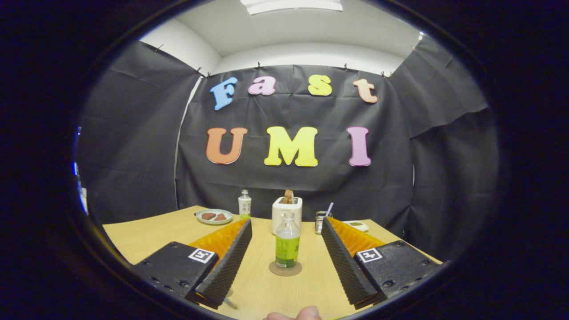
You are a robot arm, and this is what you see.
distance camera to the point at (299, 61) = 101.8 centimeters
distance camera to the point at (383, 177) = 77.1 centimeters
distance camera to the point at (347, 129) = 85.1 centimeters
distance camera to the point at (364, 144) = 81.6 centimeters
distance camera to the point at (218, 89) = 101.5 centimeters
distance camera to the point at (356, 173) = 80.8 centimeters
